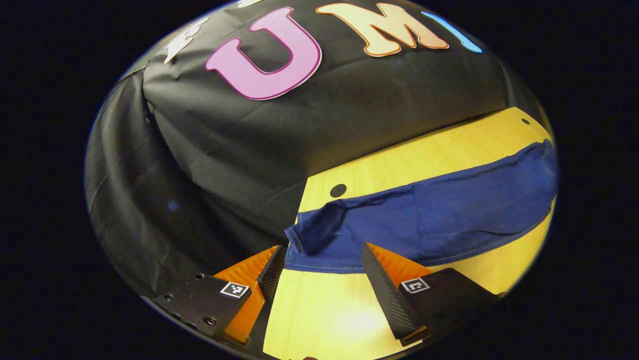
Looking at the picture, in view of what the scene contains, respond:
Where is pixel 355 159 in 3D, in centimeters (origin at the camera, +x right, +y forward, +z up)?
(12.6, 53.5, 9.0)

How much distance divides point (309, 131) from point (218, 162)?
39.6cm

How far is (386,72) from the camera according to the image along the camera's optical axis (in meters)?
0.306

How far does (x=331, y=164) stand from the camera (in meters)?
0.548

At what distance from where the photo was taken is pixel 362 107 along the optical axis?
1.321 feet

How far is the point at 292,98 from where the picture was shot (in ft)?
1.316

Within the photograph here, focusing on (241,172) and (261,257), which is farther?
(241,172)

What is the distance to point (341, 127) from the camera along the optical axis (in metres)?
0.458

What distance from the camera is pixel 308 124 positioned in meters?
0.457

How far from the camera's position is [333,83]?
1.167 feet

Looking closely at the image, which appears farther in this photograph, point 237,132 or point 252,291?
point 237,132

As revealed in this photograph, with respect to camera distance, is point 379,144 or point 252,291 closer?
point 252,291

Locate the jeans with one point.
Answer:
(424, 220)

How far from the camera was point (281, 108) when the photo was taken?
424 mm

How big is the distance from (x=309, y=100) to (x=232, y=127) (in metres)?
0.286

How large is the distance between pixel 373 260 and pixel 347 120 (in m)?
0.440

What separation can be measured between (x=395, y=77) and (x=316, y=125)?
29.6 cm

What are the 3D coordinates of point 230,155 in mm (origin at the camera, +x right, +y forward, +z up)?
(-335, 537, 120)
